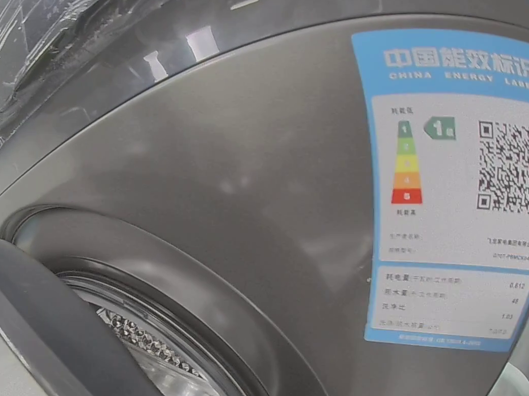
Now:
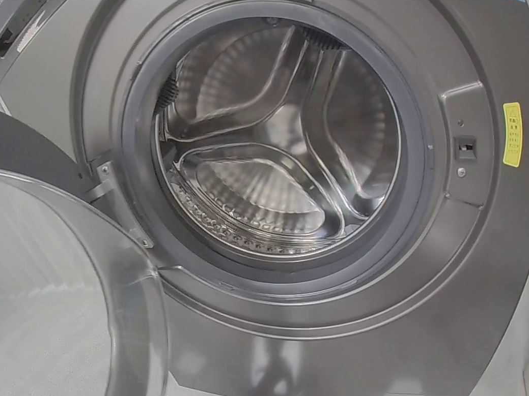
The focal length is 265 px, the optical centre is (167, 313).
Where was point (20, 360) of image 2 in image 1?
[8, 388]
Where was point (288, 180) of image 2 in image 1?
hidden
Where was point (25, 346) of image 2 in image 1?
[14, 375]
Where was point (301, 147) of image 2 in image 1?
hidden
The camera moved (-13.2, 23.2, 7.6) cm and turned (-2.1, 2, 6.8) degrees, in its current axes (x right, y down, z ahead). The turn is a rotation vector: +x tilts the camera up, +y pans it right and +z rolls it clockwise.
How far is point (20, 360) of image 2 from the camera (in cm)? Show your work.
Same point in image 1: (8, 388)
Lens distortion: too large to triangulate
Estimated depth ≈ 116.4 cm
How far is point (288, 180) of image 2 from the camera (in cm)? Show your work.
Same point in image 1: hidden, so can't triangulate
Estimated depth ≈ 45.4 cm
